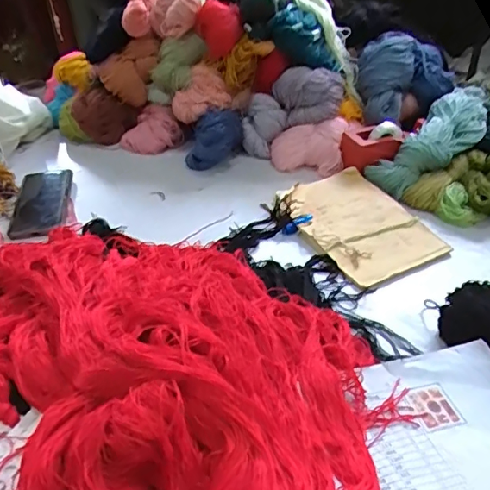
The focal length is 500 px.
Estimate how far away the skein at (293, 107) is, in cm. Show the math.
Edges: (242, 142), (342, 78)
Physical size ≈ 19.8 cm
Size in the image = √((342 − 242)² + (142 − 78)²) = 119 px
Distance = focal length × physical size / size in the image = 500 × 19.8 / 119 = 83.2 cm
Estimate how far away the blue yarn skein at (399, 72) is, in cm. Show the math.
Edges: (357, 79), (454, 80)
Physical size ≈ 16.2 cm
Size in the image = √((454 − 357)² + (80 − 79)²) = 97 px
Distance = focal length × physical size / size in the image = 500 × 16.2 / 97 = 83.5 cm
